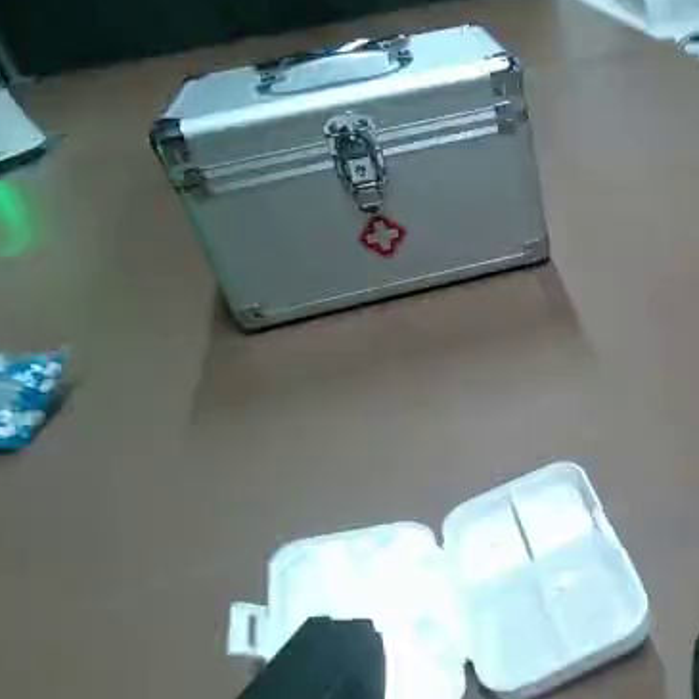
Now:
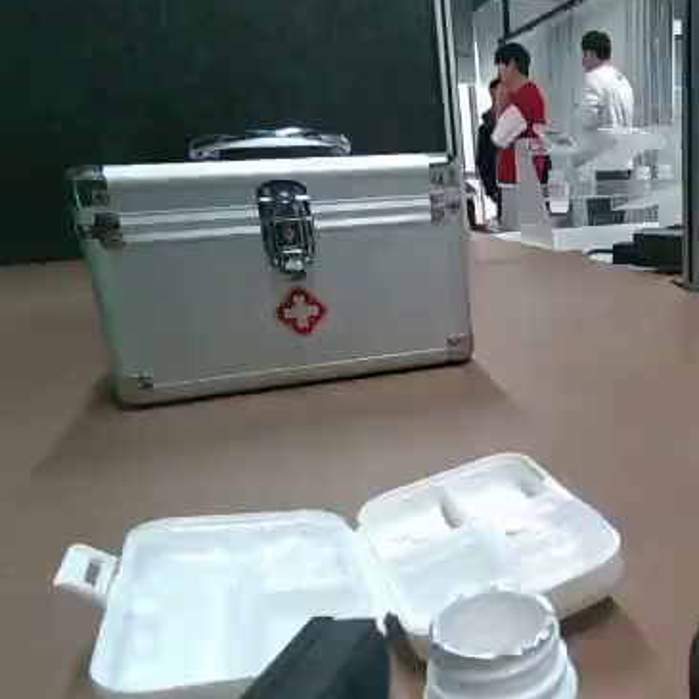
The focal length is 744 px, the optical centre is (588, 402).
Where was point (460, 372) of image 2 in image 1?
[536, 279]
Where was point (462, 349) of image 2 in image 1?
[538, 252]
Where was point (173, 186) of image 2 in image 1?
[246, 133]
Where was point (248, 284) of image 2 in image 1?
[330, 217]
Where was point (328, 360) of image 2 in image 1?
[413, 276]
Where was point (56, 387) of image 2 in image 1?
[183, 292]
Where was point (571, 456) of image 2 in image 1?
[631, 425]
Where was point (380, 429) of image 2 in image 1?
[463, 373]
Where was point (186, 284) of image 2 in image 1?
[275, 223]
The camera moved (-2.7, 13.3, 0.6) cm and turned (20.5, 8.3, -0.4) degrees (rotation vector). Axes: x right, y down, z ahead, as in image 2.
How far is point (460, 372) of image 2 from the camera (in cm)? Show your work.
Same point in image 1: (536, 279)
Lens distortion: small
With the camera's turn undone = (536, 279) rotated by (-20.5, -8.3, 0.4) degrees = (424, 548)
Parallax in y = 548 - 372 = 176 px
Pixels from centre = 548 - 402 = 146 px
Depth = (focal length · move down - pixels from centre · move ahead) / parallax = (744 · 13.3 - 146 · 0.6) / 176 = (9895.2 - 87.6) / 176 = 9807.6 / 176 = 55.7 cm
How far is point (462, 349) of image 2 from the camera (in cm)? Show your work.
Same point in image 1: (538, 252)
Lens distortion: small
With the camera's turn undone = (538, 252) rotated by (-20.5, -8.3, 0.4) degrees = (428, 521)
Parallax in y = 521 - 349 = 172 px
Pixels from centre = 521 - 402 = 119 px
Depth = (focal length · move down - pixels from centre · move ahead) / parallax = (744 · 13.3 - 119 · 0.6) / 172 = (9895.2 - 71.4) / 172 = 9823.8 / 172 = 57.1 cm
